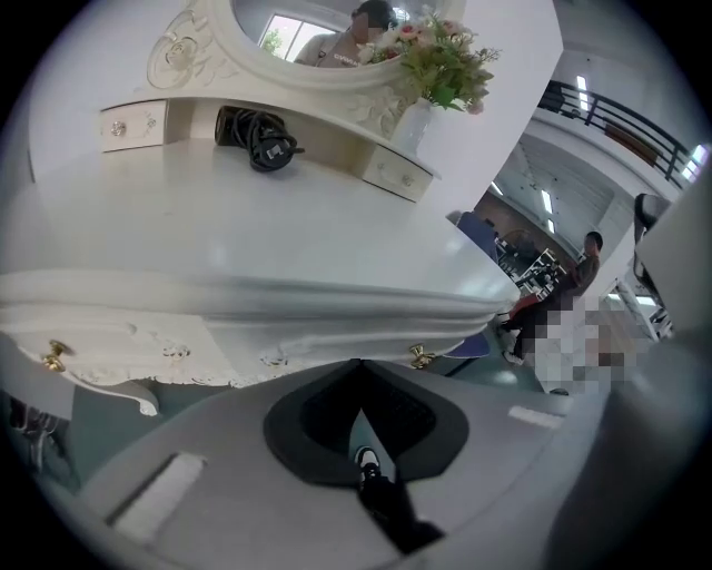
Estimate how far from the lens the spot at 403,159 is. Report lengths in centimeters. Just the number.
28.9
Along the viewing direction, how far away is the spot at 300,174? Report lengths in centimeters. Just the number.
19.1
Tell me the distance between the spot at 403,159 and the spot at 445,279. Report lengths in centimeters. Just the number.
28.6
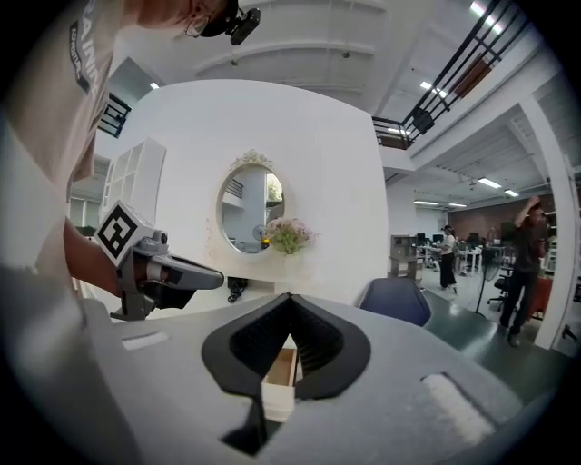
Estimate how far from the lens the bare white partition at 309,135 is. Report lengths in centimeters. Just the number.
80.3
Along the viewing direction, how far away is the spot at 331,201? Report lengths in centimeters. Just the number.
78.3
Tell me the distance between the bare white partition at 309,135 and the spot at 209,132. Report lengths in centimeters. Just the number.
82.4
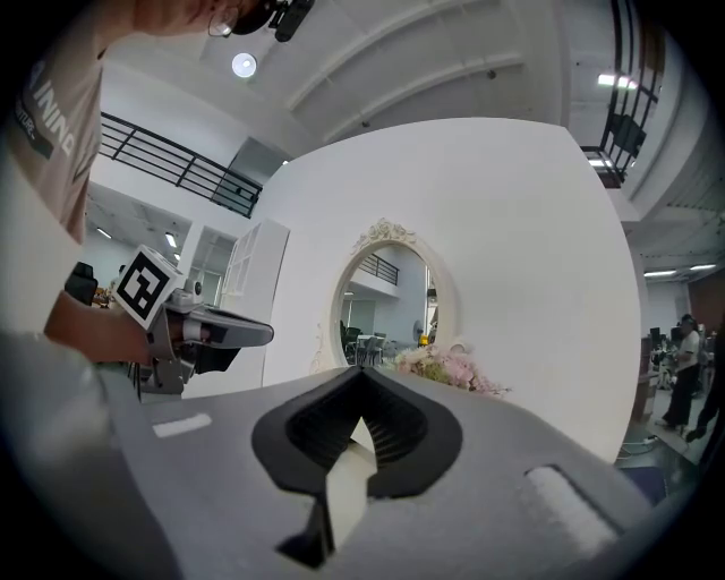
Estimate how far from the lens the spot at 312,219 is. Report lengths in centimeters. Just the number.
115.2
Along the viewing direction, how far away is the spot at 465,338? Report lengths in centimeters. Just the number.
42.1
Tell me the distance between the spot at 501,216 and the spot at 231,146. Report lengths in centimeters. Just the number.
493.7
